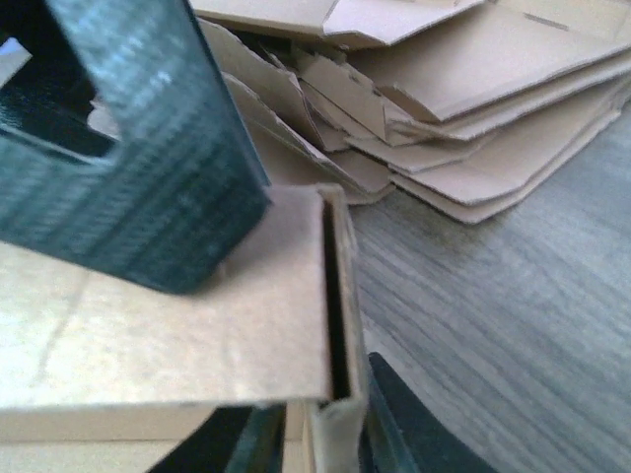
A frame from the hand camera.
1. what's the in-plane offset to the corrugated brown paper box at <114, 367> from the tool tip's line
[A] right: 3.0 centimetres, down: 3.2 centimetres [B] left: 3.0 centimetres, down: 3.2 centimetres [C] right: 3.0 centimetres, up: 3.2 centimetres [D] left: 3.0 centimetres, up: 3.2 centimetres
[D]
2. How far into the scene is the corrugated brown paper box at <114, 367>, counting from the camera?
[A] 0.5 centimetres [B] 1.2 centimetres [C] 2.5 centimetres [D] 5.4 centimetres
[D]
